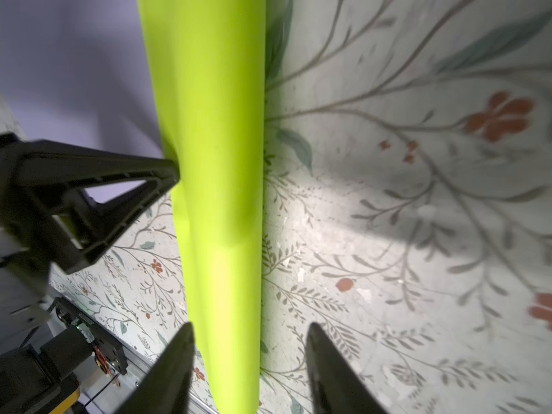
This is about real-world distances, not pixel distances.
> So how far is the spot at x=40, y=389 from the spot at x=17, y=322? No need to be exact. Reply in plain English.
The distance of the spot at x=40, y=389 from the spot at x=17, y=322 is about 37 centimetres.
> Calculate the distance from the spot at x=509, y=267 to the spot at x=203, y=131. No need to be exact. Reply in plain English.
Straight-line distance, the spot at x=509, y=267 to the spot at x=203, y=131: 14 centimetres.
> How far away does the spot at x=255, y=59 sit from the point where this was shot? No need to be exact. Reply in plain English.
The spot at x=255, y=59 lies at roughly 10 centimetres from the camera.
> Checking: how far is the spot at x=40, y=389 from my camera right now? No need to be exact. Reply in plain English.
From the lens, the spot at x=40, y=389 is about 31 centimetres away.
